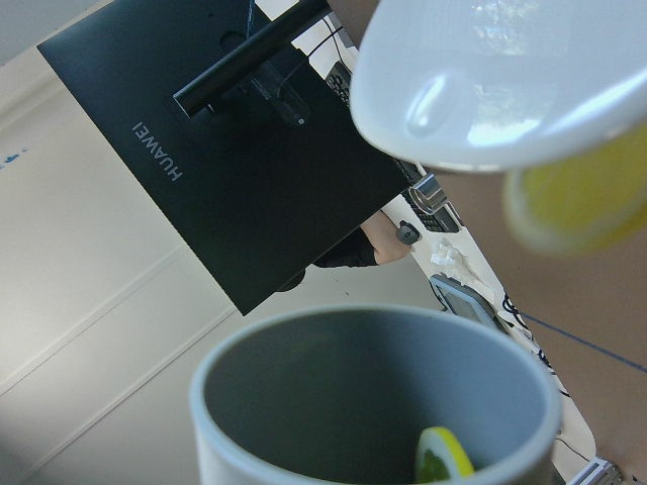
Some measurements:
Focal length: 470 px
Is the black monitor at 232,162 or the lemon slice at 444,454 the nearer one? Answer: The lemon slice is closest.
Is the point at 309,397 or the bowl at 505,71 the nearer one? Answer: The bowl at 505,71 is closest.
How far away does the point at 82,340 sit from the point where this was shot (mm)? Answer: Roughly 2378 mm from the viewpoint.
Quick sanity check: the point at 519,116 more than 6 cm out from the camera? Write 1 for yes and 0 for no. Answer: 1
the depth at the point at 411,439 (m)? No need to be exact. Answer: I'd estimate 0.16 m.
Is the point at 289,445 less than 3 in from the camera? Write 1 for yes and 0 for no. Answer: 0
